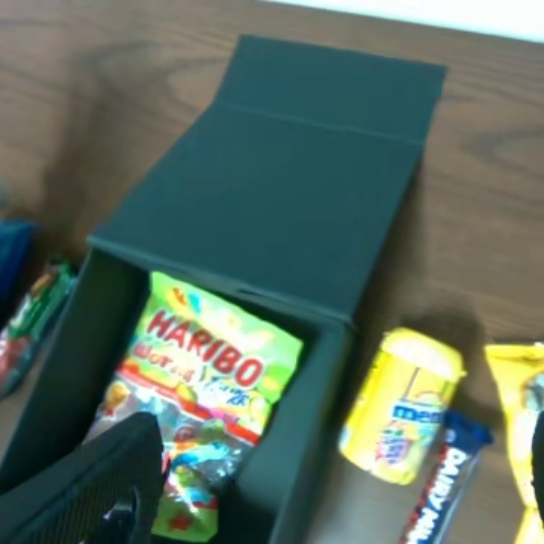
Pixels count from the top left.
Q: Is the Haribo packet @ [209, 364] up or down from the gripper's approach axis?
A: You'd move down.
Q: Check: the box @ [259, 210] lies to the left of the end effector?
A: yes
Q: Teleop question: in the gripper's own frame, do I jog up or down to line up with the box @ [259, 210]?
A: Go down.
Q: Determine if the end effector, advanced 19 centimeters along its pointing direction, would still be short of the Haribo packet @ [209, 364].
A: yes
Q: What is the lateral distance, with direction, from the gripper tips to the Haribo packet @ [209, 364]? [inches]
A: 4.0 inches left or so.
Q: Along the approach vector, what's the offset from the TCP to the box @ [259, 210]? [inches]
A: 10.8 inches or so.
